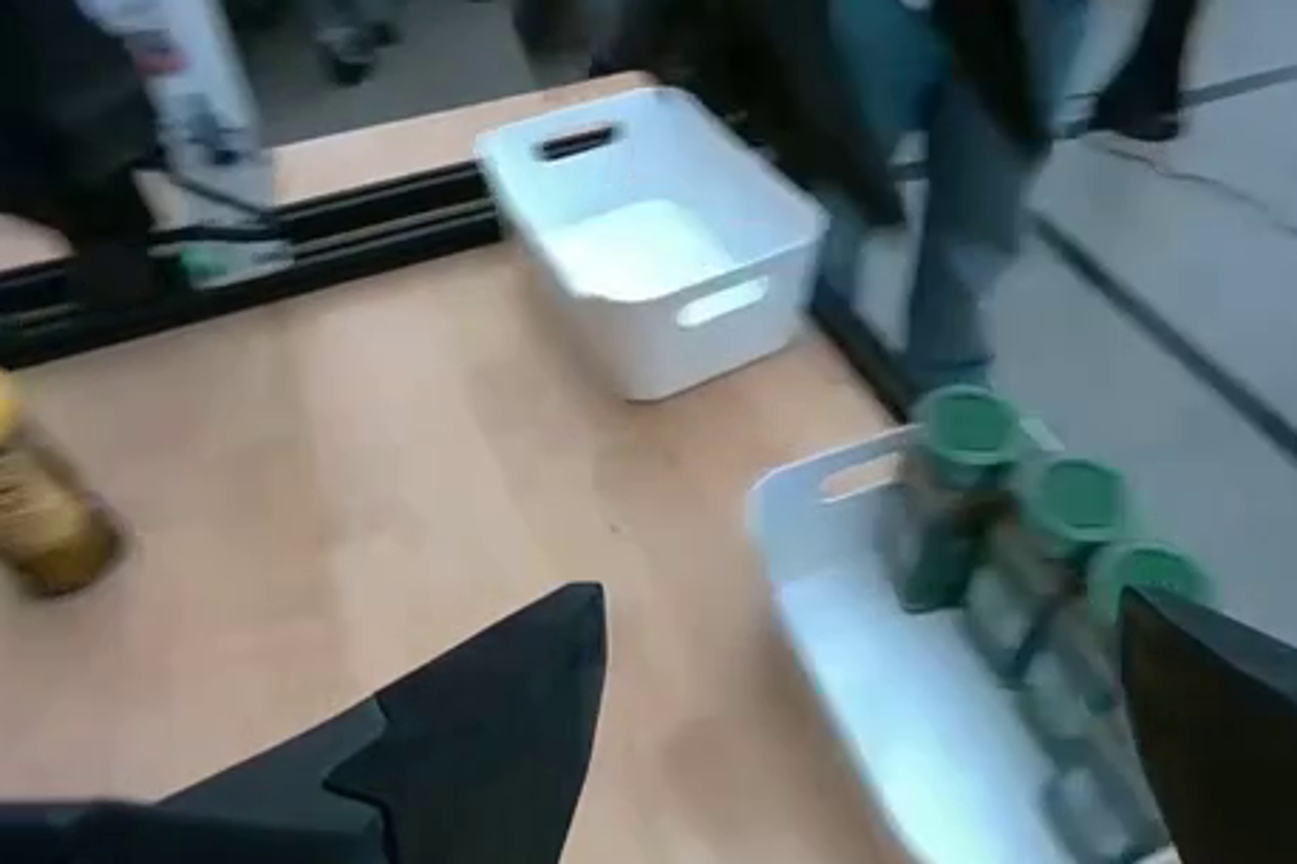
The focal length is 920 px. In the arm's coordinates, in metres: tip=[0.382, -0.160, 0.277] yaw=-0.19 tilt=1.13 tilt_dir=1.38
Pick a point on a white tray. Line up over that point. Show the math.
White tray: at (944, 754)
Going straight down, the gripper lands: below the picture
Gap right in the picture ≈ 0.059 m
Gap up in the picture ≈ 0.117 m
Picture right, in the arm's axes = (cos(yaw), sin(yaw)) = (cos(-0.19), sin(-0.19)) = (0.982, -0.189)
Picture up, in the arm's axes = (-sin(yaw), cos(yaw)) = (0.189, 0.982)
Move = gap right · picture right + gap up · picture up = 0.059 · (0.982, -0.189) + 0.117 · (0.189, 0.982) = (0.080, 0.104) m
Target = tip + move = (0.382, -0.160) + (0.080, 0.104) = (0.462, -0.056) m
Distance to move = √(0.080² + 0.104²) = 0.131 m
Already lined up (within 0.02 m)? 0.131 ≥ 0.02, so no
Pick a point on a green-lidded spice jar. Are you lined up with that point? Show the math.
Green-lidded spice jar: at (955, 468)
Going straight down, the gripper lands: below the picture
Gap right in the picture ≈ 0.059 m
Gap up in the picture ≈ 0.185 m
Picture right, in the arm's axes = (cos(yaw), sin(yaw)) = (cos(-0.19), sin(-0.19)) = (0.982, -0.189)
Picture up, in the arm's axes = (-sin(yaw), cos(yaw)) = (0.189, 0.982)
Move = gap right · picture right + gap up · picture up = 0.059 · (0.982, -0.189) + 0.185 · (0.189, 0.982) = (0.093, 0.171) m
Target = tip + move = (0.382, -0.160) + (0.093, 0.171) = (0.475, 0.011) m
Distance to move = √(0.093² + 0.171²) = 0.195 m
Lined up (within 0.02 m)? 0.195 ≥ 0.02, so no
